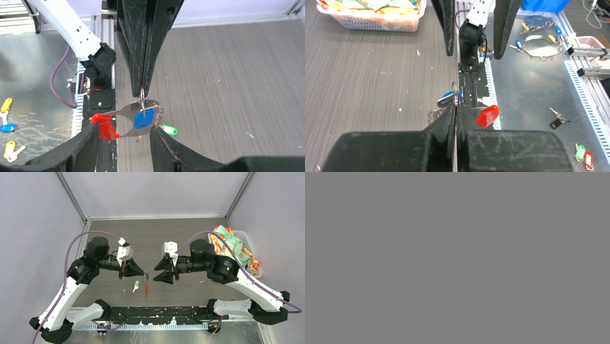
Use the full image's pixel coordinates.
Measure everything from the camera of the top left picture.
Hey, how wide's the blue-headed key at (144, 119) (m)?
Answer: Roughly 0.022 m.
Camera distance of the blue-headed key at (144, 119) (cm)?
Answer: Roughly 19.3 cm.
